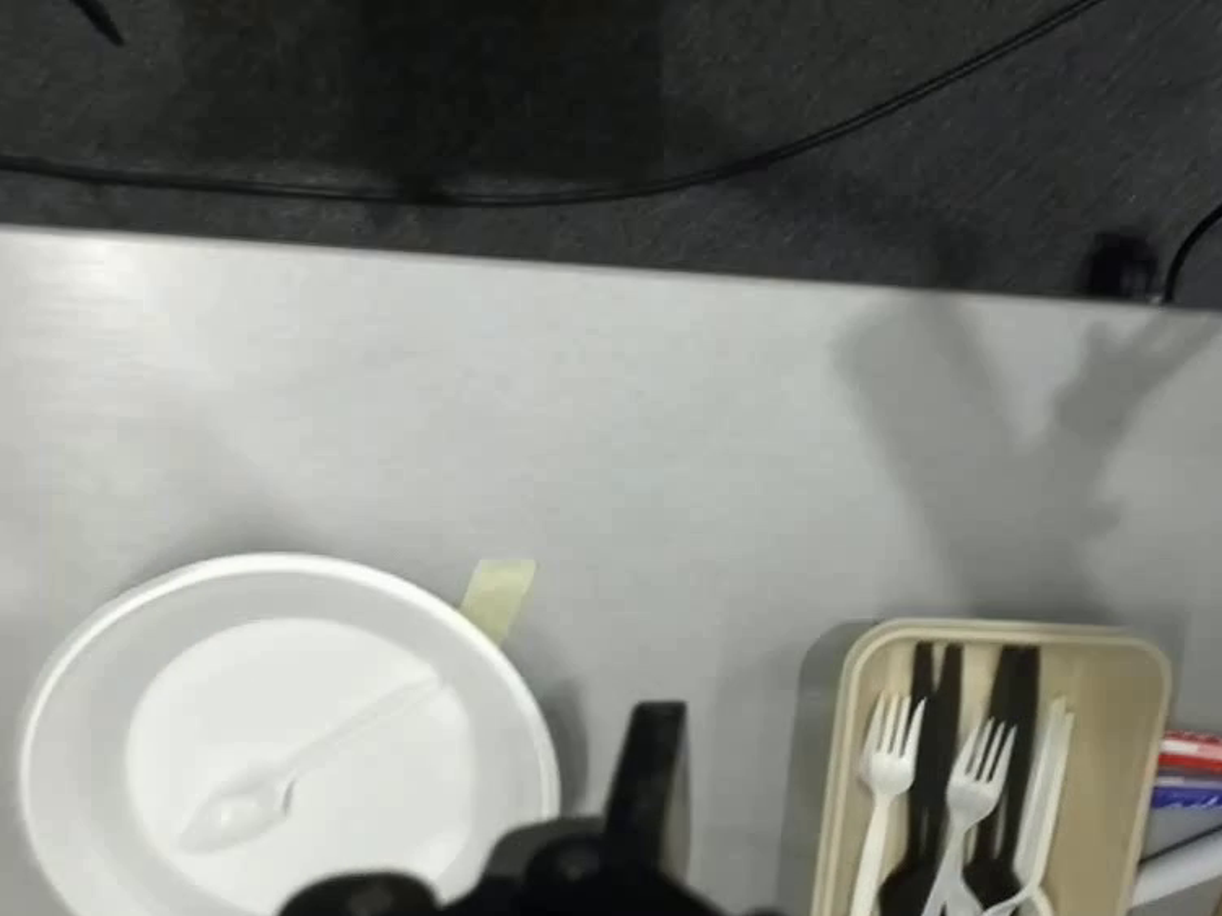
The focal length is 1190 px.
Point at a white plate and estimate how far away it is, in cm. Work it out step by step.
Location: (251, 648)
Edge pixels: (35, 856), (500, 653)
Span in pixels = √((500 - 35)² + (856 - 653)²) = 507 px
Actual span ≈ 21.9 cm
Depth = focal length · actual span / span in pixels = 1190 · 21.9 / 507 = 51.4 cm
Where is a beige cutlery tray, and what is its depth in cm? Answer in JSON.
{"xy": [1104, 669], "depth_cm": 55.5}
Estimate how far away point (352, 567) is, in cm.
49.9
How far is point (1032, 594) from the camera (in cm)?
56.1
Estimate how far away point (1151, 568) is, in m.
0.565
